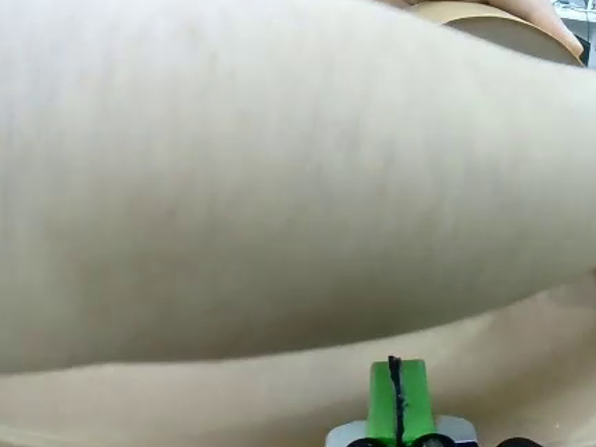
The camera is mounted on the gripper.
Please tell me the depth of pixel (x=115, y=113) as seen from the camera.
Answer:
Approximately 3.2 inches.
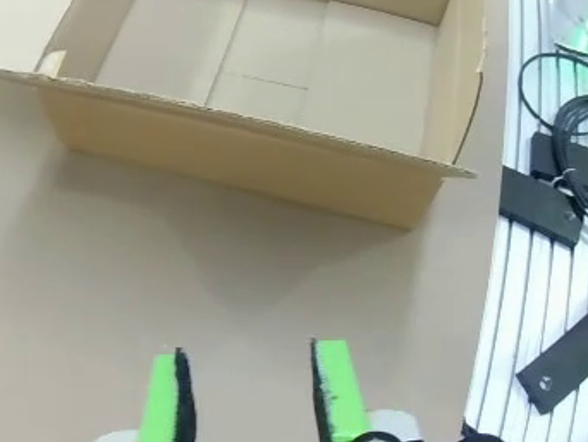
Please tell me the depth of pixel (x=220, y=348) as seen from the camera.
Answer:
Approximately 20.0 inches.
